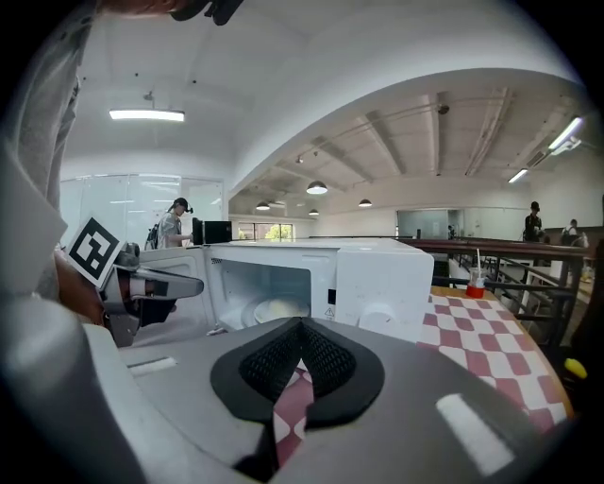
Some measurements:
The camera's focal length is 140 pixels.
(1) What depth does the camera see the surface at column 256, row 160 at? A rough figure will do.
Solution: 81 inches
(2) How far into the scene is the surface at column 286, row 264, counting from the camera? A rough figure will do.
Solution: 8 inches
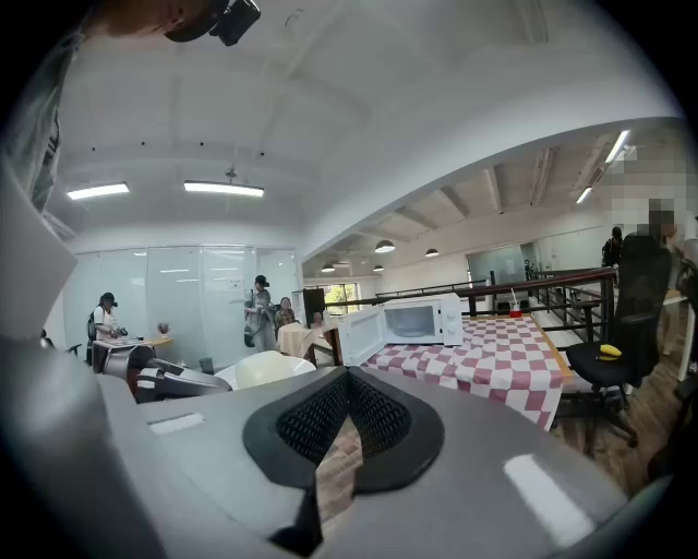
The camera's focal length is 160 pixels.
(3) What depth does the camera see the surface at column 474, row 384 at? A rough figure will do.
Solution: 18 inches
(4) How far into the scene is the surface at column 281, row 394, counting from the camera? A rough figure will do.
Solution: 3 inches
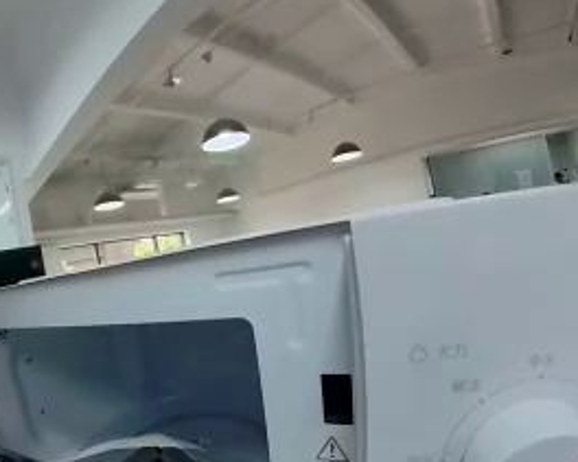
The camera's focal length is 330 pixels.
(5) What depth does the camera see the surface at column 163, row 5 at? A rough figure will do.
Solution: 52 inches
(6) How far into the scene is the surface at column 27, row 93, counting from the camera? A rough figure will do.
Solution: 95 inches
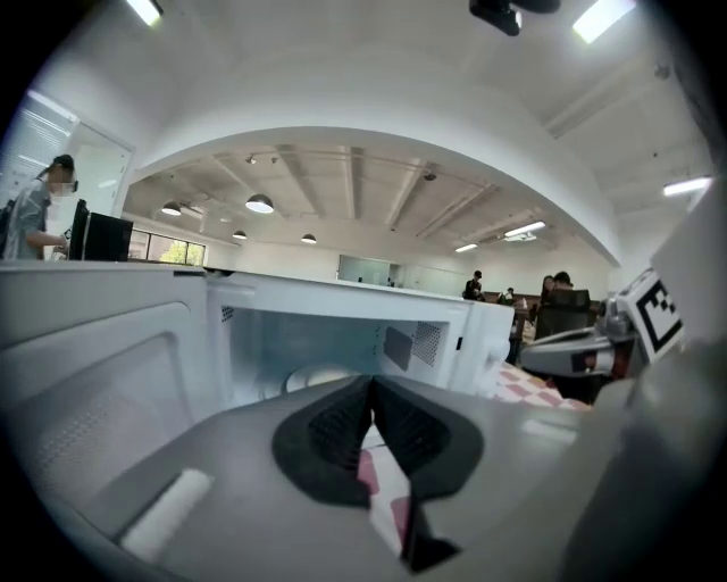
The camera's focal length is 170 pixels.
(7) What depth does the camera see the surface at column 270, row 252 at? A rough figure will do.
Solution: 192 inches
(8) How far into the scene is the surface at column 378, row 299, counting from the camera? A rough figure will do.
Solution: 7 inches
